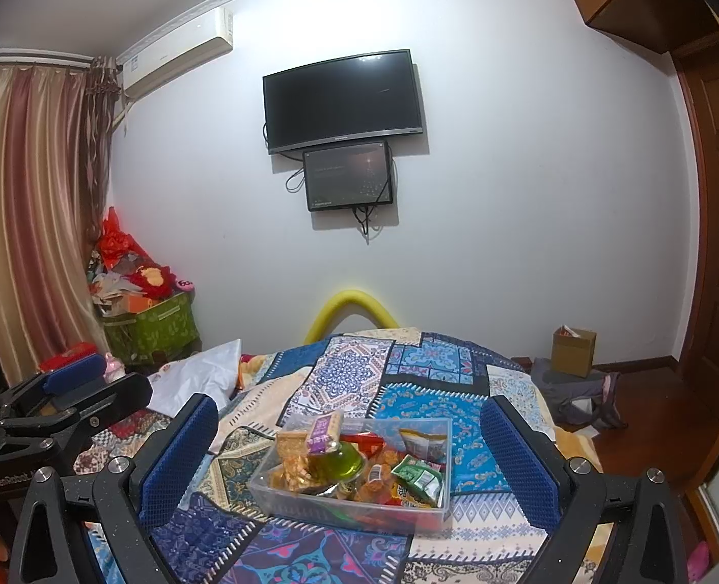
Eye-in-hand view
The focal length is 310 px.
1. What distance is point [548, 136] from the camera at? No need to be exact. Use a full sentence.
Relative to the camera, point [548, 136] sits at a depth of 1.2 m.
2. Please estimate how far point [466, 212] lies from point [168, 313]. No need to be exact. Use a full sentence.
A straight line from point [466, 212] to point [168, 313] would be 1.6 m long.
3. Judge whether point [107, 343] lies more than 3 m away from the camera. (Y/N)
N
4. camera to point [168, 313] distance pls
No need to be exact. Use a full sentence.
The estimated depth of point [168, 313] from the camera is 1.5 m.
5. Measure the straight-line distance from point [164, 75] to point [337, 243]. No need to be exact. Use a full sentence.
The 3D distance between point [164, 75] and point [337, 243] comes to 1.6 m.
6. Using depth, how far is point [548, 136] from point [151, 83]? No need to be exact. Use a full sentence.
The segment joining point [548, 136] and point [151, 83] has a length of 2.3 m.
